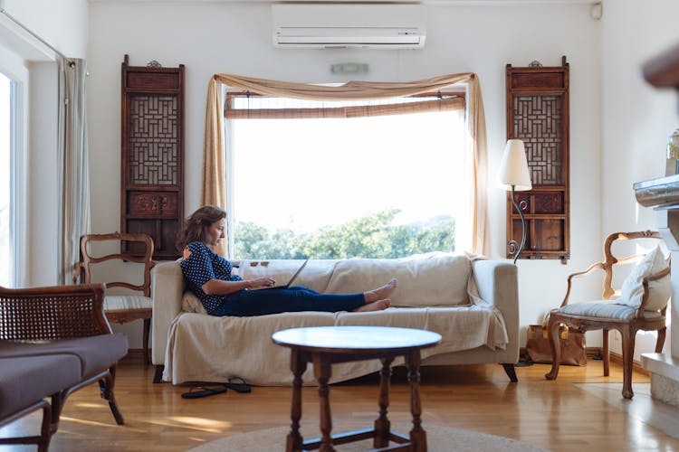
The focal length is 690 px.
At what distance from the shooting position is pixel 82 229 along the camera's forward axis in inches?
187

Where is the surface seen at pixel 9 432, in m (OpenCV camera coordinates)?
(-1.40, 0.88, 2.94)

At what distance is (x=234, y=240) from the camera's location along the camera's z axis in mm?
5383

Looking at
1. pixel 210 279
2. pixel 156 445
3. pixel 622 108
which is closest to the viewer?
pixel 156 445

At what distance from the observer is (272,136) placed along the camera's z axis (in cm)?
541

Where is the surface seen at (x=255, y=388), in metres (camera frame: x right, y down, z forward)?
(-0.47, 0.92, 3.94)

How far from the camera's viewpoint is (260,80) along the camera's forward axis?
514cm

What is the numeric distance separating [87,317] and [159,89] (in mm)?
2638

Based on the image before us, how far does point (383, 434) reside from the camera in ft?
8.64

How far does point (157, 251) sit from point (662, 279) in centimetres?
339

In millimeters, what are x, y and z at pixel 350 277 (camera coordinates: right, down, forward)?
(76, 350, 4668)

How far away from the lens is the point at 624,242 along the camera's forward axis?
4.80 metres

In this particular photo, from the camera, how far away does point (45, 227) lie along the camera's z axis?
4637 mm

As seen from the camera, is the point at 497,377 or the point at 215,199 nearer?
the point at 497,377

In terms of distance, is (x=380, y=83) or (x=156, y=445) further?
(x=380, y=83)

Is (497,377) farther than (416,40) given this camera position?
No

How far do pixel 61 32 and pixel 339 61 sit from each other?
195cm

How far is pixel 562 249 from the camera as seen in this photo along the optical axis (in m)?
5.18

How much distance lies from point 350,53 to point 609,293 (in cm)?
252

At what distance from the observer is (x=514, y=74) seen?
521cm

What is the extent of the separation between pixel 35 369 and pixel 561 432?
209 cm

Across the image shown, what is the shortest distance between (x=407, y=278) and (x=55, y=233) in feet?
7.78

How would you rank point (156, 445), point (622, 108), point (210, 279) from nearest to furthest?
point (156, 445)
point (210, 279)
point (622, 108)
